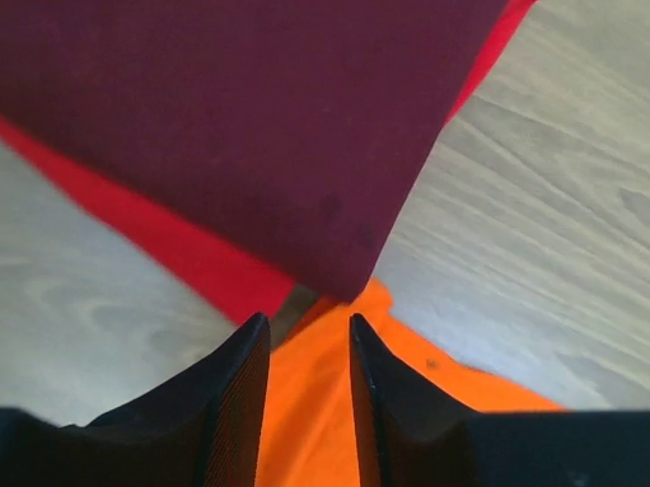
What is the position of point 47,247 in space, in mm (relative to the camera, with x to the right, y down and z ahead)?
(-121, 2, 217)

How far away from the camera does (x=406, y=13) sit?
200mm

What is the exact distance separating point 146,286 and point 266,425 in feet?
0.271

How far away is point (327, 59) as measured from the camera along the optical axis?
0.194m

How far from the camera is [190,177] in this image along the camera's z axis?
0.610ft

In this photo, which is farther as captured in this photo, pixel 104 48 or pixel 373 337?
pixel 104 48

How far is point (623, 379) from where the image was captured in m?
0.263

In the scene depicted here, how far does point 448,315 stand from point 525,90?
12.2 centimetres

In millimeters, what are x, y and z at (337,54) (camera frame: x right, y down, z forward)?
(5, -73, 195)

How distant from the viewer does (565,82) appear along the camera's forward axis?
10.25 inches

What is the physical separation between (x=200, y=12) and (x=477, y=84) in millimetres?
136

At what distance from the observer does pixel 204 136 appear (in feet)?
0.607

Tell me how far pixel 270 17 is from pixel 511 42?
0.134m

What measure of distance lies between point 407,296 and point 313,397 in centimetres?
6.6

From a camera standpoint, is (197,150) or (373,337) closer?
(373,337)

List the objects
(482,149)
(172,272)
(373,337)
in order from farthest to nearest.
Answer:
(482,149), (172,272), (373,337)

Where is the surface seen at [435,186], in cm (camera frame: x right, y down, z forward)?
(5.5, -2.8, 24.7)

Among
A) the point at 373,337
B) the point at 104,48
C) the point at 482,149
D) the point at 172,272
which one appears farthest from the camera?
the point at 482,149

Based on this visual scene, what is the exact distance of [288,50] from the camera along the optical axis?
0.627 feet

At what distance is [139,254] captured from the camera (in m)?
0.223

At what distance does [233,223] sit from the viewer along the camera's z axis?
7.62 inches

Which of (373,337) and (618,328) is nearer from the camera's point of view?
(373,337)

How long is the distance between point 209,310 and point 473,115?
0.161 metres
